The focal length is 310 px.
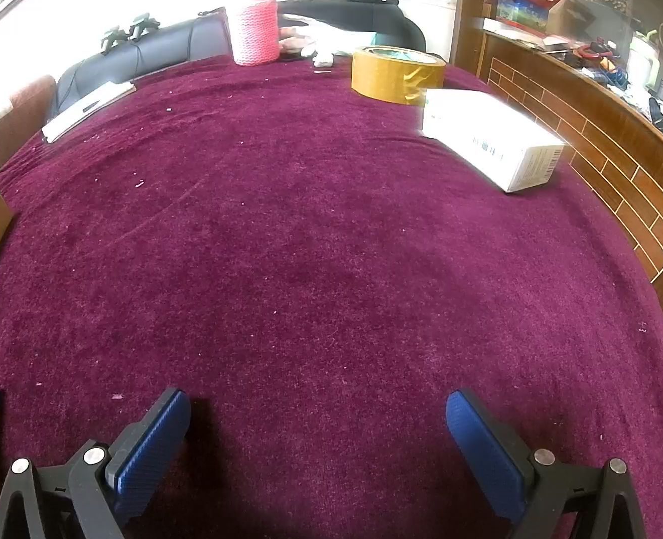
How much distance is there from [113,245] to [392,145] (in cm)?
21.5

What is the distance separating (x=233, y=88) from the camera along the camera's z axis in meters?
0.33

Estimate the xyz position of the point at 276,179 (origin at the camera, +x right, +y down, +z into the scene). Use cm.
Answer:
(-3.6, -6.0, 19.6)

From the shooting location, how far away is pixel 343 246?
0.16 meters

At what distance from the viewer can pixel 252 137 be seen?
23.7 cm

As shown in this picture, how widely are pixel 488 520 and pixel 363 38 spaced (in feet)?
1.79

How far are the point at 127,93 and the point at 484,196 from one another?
1.961ft

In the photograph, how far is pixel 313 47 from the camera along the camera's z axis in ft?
1.40

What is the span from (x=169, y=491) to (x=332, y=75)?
44.4 cm

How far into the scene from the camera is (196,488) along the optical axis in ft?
0.28

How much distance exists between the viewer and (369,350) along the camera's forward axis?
12.2 cm

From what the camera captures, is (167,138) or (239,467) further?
(167,138)

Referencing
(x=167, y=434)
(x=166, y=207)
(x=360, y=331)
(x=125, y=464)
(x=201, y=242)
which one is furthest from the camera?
(x=166, y=207)

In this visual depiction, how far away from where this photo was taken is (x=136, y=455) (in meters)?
0.06

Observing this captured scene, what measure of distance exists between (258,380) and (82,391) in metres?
0.09

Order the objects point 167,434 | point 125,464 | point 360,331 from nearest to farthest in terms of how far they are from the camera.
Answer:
point 125,464
point 167,434
point 360,331

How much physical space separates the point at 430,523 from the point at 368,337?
0.08m

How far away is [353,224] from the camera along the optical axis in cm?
16.9

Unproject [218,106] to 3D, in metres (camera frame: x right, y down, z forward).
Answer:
(-0.123, -0.186, 0.294)

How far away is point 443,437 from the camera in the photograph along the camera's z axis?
99mm

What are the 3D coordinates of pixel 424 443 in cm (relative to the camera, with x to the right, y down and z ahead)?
(3.6, 6.4, 9.7)

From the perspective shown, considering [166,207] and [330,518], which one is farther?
[166,207]

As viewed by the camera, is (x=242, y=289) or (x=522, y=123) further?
(x=522, y=123)
